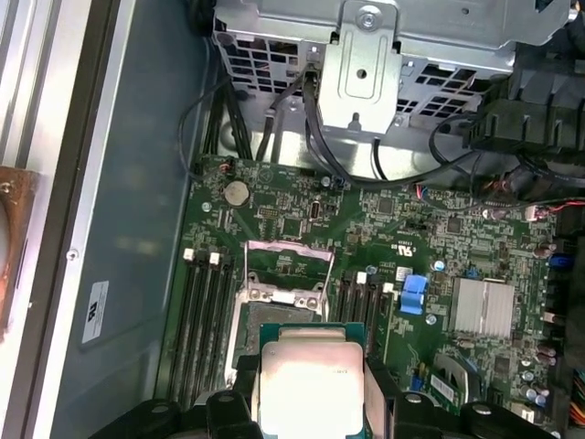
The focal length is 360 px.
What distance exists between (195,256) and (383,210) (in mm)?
156

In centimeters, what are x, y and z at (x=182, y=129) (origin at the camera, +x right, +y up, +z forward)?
(-7.8, 6.8, 26.2)

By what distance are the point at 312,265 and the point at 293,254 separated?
1.7cm

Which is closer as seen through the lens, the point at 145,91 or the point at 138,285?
the point at 145,91

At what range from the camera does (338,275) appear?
29.4cm

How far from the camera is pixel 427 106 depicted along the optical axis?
0.963 feet

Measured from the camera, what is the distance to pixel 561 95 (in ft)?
0.749

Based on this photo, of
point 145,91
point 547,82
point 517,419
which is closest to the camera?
point 517,419

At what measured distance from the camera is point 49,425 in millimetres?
143

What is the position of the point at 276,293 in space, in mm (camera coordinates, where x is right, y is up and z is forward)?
(-11, -55, 285)

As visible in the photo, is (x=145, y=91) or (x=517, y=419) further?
(x=145, y=91)

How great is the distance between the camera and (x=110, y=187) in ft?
0.540

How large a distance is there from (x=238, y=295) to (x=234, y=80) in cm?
17.7

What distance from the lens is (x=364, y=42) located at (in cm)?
22.5

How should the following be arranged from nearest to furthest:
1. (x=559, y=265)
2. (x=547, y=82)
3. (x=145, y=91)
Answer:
(x=145, y=91), (x=547, y=82), (x=559, y=265)

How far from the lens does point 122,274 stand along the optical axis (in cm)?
20.5

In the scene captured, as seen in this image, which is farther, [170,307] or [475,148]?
[170,307]

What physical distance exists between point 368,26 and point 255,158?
0.138 m

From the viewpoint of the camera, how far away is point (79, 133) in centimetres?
15.2

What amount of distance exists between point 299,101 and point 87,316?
231mm

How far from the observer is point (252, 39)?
23.5 centimetres

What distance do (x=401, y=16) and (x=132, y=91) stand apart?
0.169 m

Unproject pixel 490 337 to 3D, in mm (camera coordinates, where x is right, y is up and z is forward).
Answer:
(160, -91, 288)
